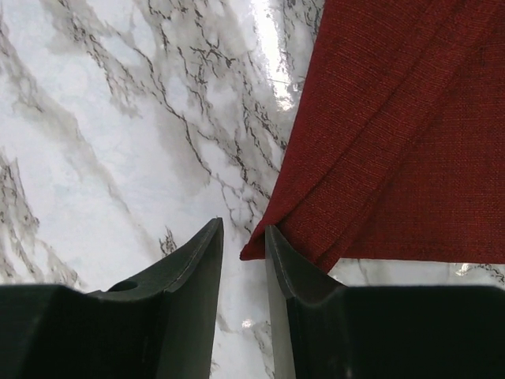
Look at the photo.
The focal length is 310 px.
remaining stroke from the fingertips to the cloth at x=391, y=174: 2.4 cm
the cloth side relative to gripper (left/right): right
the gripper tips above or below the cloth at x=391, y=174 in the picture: below
